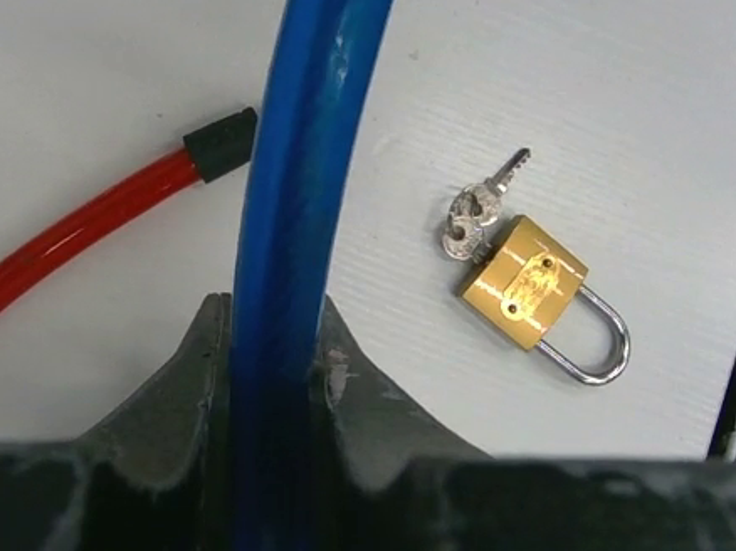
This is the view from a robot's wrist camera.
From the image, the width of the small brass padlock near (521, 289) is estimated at 0.034 m.
